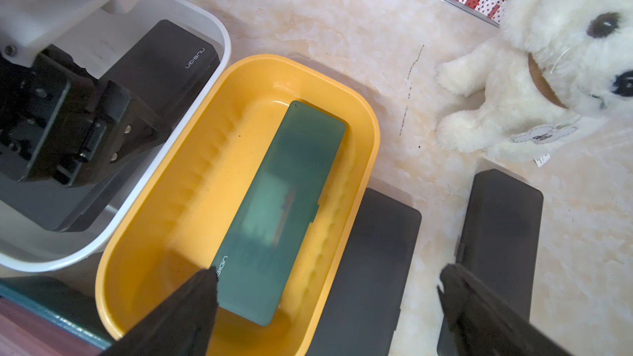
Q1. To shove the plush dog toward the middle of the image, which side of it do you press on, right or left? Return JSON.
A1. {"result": "right"}

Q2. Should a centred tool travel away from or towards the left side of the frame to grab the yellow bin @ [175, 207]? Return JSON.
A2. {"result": "towards"}

